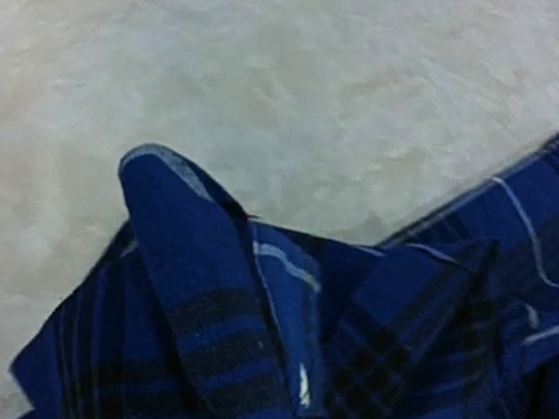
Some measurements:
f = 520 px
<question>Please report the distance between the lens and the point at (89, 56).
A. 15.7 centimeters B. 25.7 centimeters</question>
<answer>B</answer>
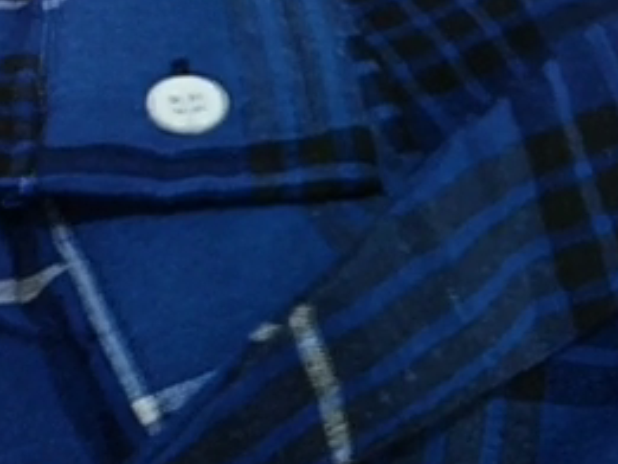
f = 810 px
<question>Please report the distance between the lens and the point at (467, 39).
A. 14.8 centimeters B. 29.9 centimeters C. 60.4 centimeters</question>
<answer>A</answer>
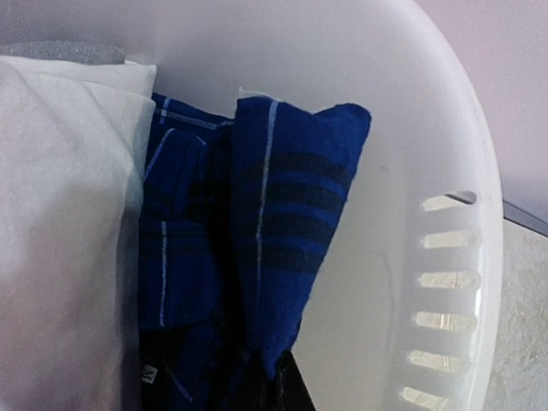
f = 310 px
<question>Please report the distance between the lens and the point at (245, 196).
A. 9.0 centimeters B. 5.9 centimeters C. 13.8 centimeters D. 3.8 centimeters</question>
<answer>A</answer>
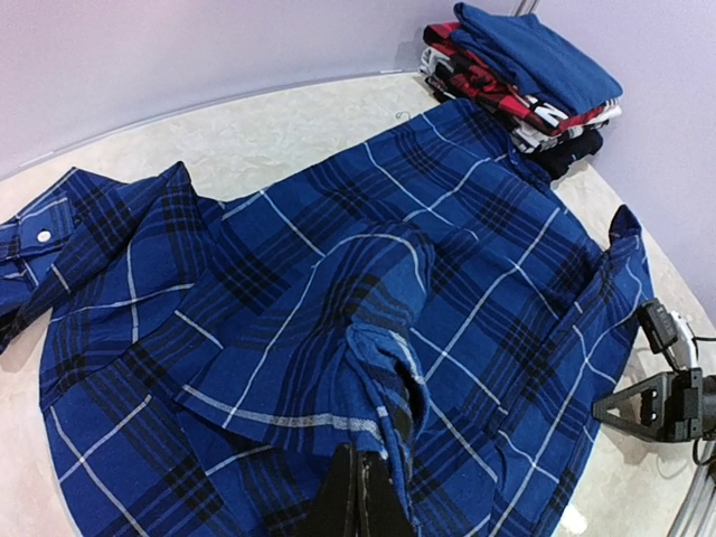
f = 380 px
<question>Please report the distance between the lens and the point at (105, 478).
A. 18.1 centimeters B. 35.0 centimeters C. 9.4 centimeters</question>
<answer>A</answer>
